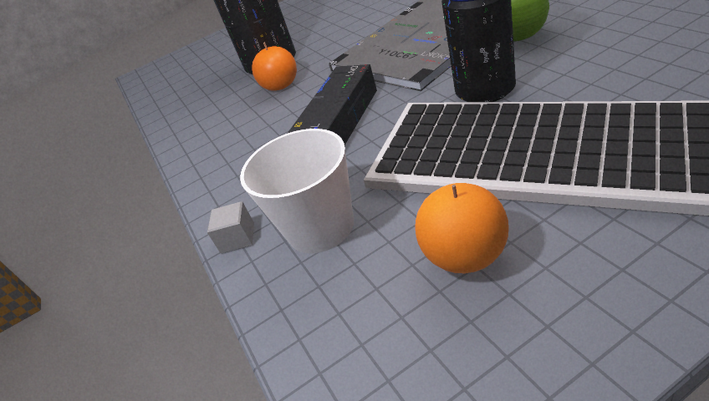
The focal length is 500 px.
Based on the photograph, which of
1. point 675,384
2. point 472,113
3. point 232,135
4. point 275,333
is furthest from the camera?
point 232,135

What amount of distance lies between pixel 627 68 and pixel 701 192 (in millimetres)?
207

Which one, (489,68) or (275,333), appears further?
(489,68)

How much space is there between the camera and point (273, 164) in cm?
43.6

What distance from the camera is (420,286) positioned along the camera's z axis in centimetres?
36.9

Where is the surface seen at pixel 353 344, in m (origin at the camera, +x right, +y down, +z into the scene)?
(-0.001, 0.101, 0.347)

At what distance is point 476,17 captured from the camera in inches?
18.16

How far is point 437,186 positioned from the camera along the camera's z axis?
432 mm

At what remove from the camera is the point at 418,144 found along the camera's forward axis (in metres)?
0.474

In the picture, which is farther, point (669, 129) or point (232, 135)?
point (232, 135)

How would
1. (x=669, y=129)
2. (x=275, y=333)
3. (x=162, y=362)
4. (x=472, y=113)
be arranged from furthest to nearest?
1. (x=162, y=362)
2. (x=472, y=113)
3. (x=669, y=129)
4. (x=275, y=333)

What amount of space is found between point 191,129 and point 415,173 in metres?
0.355

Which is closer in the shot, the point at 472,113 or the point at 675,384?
the point at 675,384

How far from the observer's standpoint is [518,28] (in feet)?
1.887

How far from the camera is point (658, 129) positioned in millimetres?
408

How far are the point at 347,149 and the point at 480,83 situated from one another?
0.502ft

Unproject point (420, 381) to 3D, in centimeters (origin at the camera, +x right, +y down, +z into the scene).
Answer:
(4.2, 11.5, 31.4)

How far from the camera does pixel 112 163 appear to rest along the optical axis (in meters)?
2.046

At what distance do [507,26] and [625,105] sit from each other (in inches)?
5.15

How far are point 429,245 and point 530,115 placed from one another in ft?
0.646

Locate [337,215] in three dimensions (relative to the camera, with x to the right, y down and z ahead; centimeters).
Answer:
(-1.4, 1.2, 40.3)

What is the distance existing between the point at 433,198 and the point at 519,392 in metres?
0.135

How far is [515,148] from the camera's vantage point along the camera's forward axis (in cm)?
43.3
